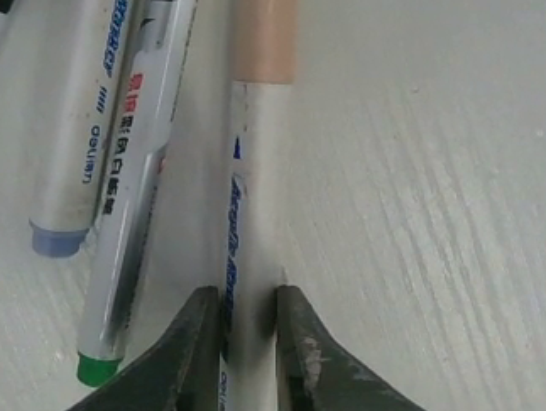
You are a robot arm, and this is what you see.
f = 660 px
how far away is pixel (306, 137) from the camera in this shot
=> Depth: 14.3 cm.
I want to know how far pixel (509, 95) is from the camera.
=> Looks like 14.4 cm.
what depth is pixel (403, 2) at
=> 13.8 cm.
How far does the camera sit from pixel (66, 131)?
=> Looks like 13.0 cm.
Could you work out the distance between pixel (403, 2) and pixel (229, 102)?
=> 4.2 cm
